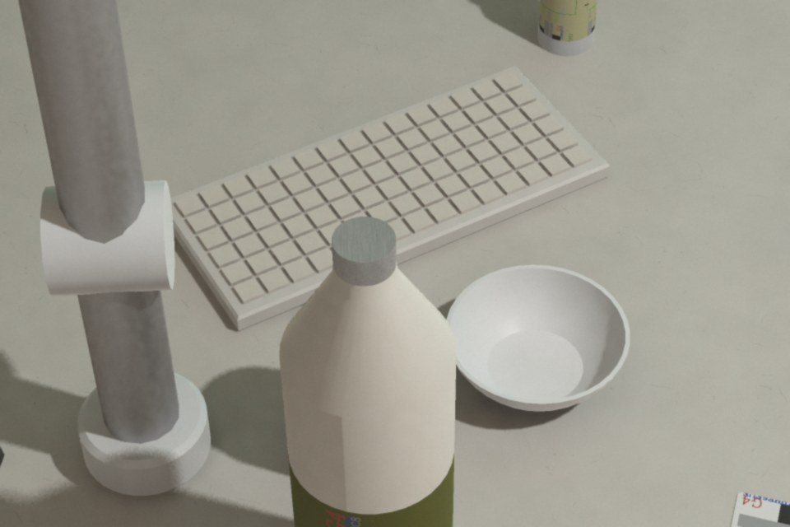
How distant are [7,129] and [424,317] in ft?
1.934

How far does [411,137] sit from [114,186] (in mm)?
404

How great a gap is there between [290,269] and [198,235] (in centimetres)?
7.4

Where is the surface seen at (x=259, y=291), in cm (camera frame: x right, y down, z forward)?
(-9.2, 1.9, 120.5)

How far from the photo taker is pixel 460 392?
1.164 meters

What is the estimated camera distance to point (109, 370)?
1046mm

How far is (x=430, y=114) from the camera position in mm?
1327

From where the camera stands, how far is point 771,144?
132.4 cm

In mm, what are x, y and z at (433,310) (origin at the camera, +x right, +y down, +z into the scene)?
(19, 23, 876)

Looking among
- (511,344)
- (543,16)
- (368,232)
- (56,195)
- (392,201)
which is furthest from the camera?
(543,16)

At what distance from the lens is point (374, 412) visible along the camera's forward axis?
0.852 metres

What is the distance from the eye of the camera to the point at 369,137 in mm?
1310

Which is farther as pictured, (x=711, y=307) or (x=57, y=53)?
(x=711, y=307)

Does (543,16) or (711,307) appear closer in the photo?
(711,307)

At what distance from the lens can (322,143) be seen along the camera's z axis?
4.299 ft

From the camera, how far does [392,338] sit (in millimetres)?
844

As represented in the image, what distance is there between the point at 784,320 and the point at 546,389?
176mm
